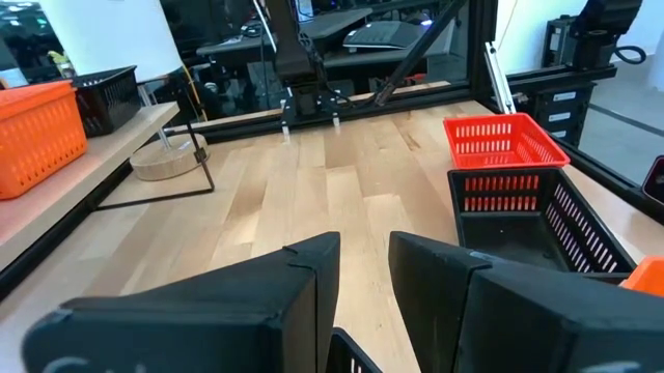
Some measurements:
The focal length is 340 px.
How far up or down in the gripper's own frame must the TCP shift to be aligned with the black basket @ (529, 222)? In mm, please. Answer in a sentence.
You'd move 100 millimetres down.
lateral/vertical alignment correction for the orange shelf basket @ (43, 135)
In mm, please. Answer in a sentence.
Shift it 249 millimetres left and 5 millimetres up.
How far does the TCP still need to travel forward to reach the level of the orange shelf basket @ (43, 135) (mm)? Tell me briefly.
Roughly 173 millimetres.
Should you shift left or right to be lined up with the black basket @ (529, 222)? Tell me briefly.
Going by the photo, right.
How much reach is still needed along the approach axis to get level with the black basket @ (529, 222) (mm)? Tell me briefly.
230 millimetres more.
